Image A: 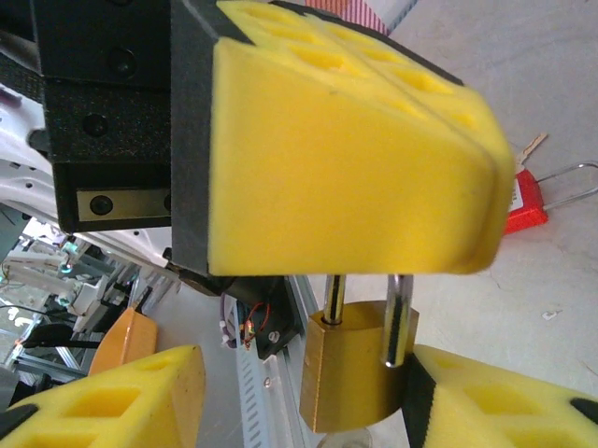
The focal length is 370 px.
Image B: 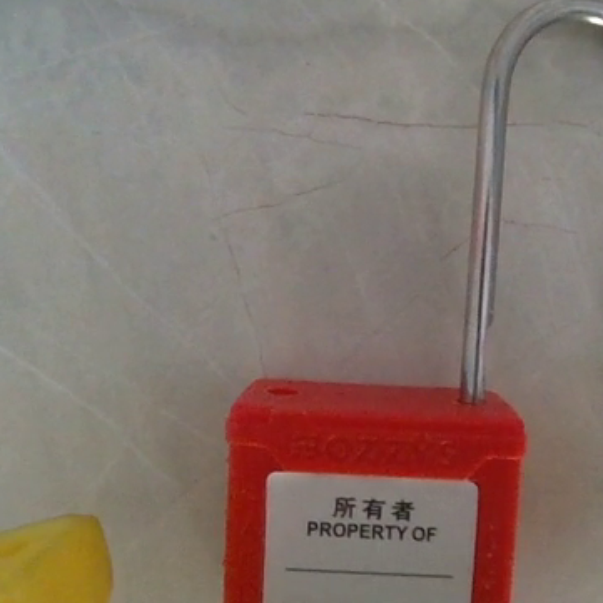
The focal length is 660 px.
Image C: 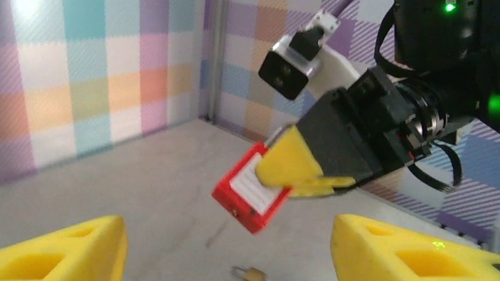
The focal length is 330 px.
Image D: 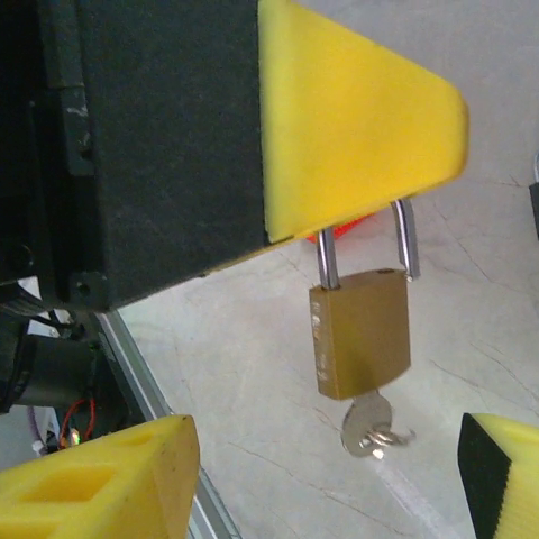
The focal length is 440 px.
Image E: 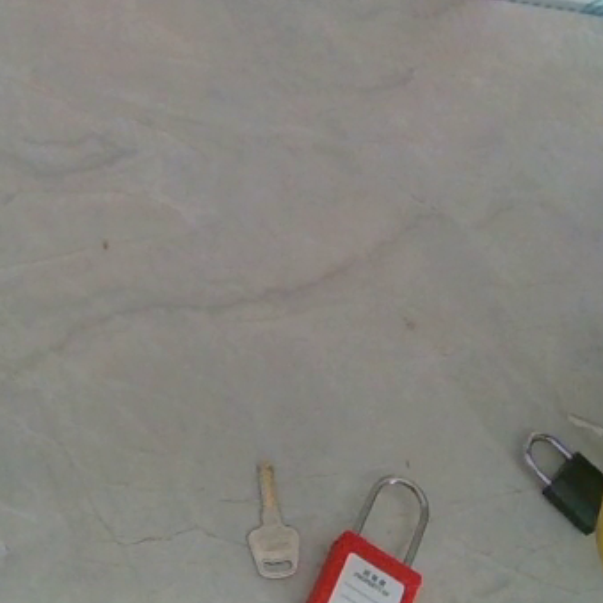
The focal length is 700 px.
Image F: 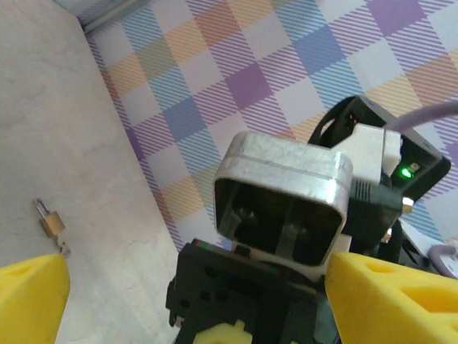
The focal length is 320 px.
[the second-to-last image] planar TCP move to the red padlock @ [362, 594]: Right by 2.0 inches; down by 7.4 inches
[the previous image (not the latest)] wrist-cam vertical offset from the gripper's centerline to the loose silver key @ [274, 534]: Down by 7.4 inches
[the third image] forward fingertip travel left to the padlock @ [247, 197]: 3.5 inches
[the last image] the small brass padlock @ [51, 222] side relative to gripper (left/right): Left
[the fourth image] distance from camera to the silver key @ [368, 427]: 3.9 inches
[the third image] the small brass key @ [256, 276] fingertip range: 16.6 inches
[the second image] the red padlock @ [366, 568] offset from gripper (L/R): Left by 0.1 inches
